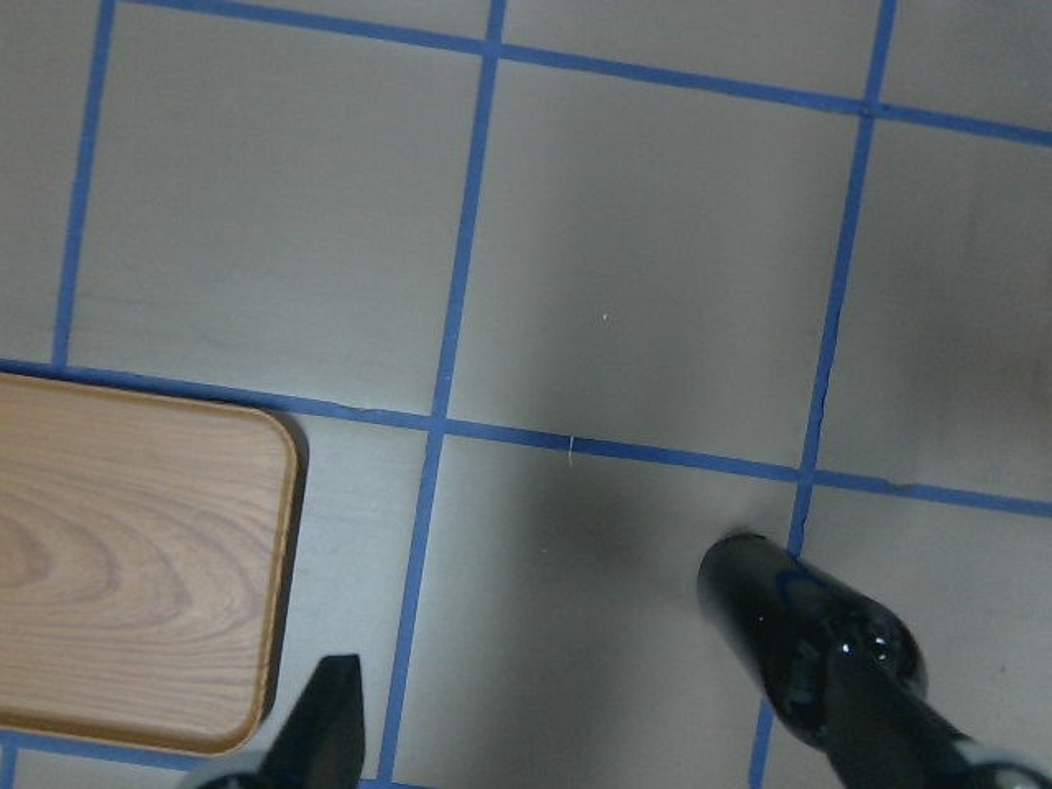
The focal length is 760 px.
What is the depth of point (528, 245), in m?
0.487
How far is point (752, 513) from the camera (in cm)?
49.7
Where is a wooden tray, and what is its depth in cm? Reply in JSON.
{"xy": [148, 508], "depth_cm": 48.4}
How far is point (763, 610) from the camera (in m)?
0.375
